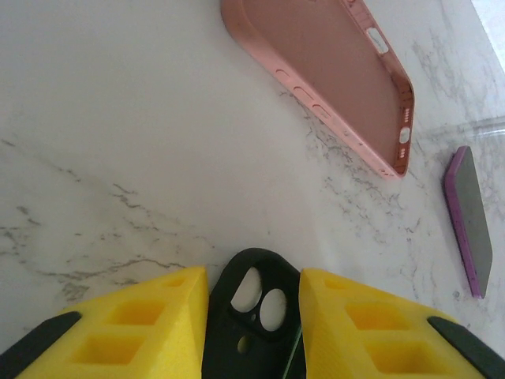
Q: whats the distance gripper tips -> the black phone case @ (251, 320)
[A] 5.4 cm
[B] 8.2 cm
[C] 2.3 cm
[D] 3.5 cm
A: [C]
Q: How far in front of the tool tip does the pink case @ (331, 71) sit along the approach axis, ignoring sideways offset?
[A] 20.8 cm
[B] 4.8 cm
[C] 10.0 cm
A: [C]
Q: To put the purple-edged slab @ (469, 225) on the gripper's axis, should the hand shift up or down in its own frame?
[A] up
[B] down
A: [B]
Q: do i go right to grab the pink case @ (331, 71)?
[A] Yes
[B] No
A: [A]
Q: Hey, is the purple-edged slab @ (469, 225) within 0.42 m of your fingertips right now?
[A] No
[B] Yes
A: [B]
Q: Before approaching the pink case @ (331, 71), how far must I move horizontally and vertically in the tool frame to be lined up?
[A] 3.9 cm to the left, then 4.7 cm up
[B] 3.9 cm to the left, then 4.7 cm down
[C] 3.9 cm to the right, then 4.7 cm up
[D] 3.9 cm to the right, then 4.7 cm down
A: [C]
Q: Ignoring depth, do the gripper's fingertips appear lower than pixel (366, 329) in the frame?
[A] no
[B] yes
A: [A]
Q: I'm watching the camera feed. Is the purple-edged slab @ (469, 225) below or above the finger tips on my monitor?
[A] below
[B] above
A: [B]
